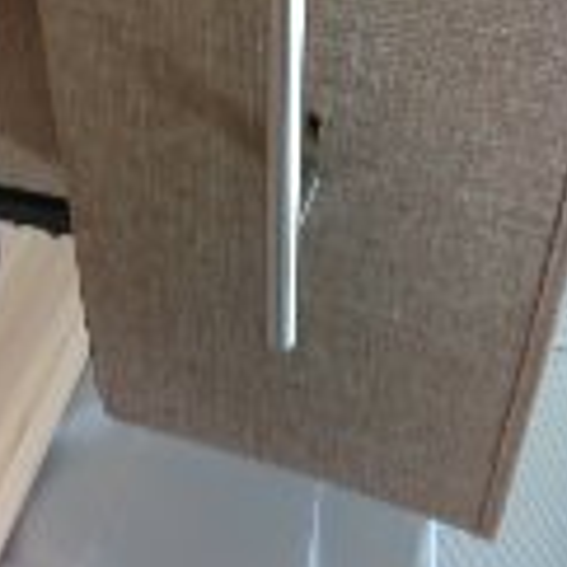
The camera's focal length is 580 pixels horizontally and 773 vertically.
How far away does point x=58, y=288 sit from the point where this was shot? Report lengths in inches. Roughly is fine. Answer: 25
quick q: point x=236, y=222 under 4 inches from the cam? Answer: No
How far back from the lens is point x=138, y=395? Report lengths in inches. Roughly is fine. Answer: 11
